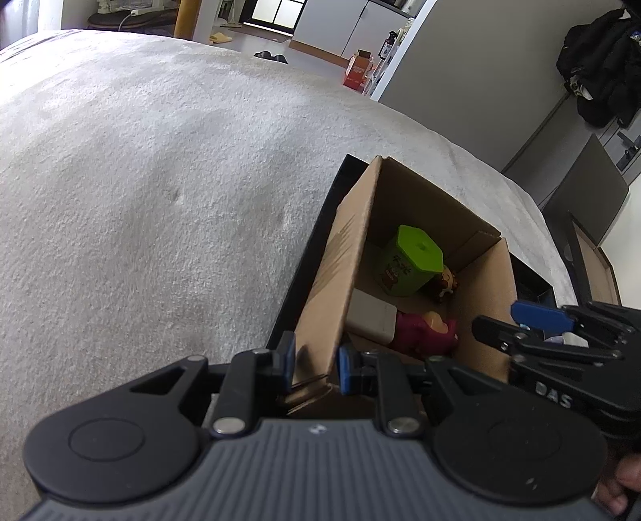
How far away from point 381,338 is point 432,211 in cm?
12.7

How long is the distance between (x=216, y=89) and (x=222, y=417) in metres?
0.53

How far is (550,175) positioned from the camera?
1.18 meters

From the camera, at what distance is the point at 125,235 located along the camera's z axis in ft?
0.73

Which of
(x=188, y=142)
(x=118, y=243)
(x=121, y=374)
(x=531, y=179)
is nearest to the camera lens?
(x=121, y=374)

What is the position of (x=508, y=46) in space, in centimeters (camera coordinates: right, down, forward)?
(100.4, -114.5, 97.6)

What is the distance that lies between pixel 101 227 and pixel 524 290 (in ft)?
1.88

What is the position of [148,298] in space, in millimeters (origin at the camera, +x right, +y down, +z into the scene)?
(-132, 26, 206)

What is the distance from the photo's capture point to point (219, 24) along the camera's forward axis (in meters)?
2.12

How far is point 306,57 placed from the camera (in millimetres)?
2148

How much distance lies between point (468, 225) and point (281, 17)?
3.34 metres

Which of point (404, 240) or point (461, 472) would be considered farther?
point (404, 240)

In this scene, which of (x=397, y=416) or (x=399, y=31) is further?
(x=399, y=31)

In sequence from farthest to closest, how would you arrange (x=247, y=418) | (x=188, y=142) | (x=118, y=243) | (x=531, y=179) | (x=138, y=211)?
1. (x=531, y=179)
2. (x=188, y=142)
3. (x=138, y=211)
4. (x=118, y=243)
5. (x=247, y=418)

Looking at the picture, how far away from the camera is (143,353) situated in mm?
183

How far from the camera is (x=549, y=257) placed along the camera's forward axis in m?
0.53

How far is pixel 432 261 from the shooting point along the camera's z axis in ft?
0.83

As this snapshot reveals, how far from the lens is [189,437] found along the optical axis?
0.05 meters

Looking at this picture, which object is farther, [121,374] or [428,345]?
[428,345]

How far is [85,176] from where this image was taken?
23.7cm

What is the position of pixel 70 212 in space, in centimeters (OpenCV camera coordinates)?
(-23.8, -5.2, 21.1)

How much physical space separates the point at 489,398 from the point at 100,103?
532 millimetres

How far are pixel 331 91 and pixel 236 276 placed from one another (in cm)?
54.3
